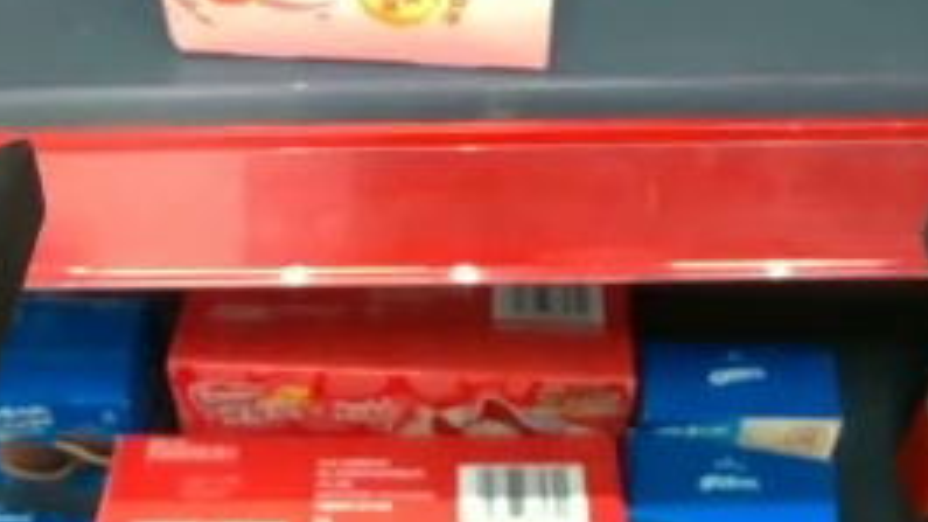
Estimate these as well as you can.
- How wide must the gripper open to fit around the blue cookie box seen at (754, 397)?
- About 4.5 centimetres.
- I'd like the real length of the blue cookie box seen at (754, 397), please.
- About 8.8 centimetres.
- How far back from the lens is the blue cookie box seen at (754, 397)?
- About 52.3 centimetres.
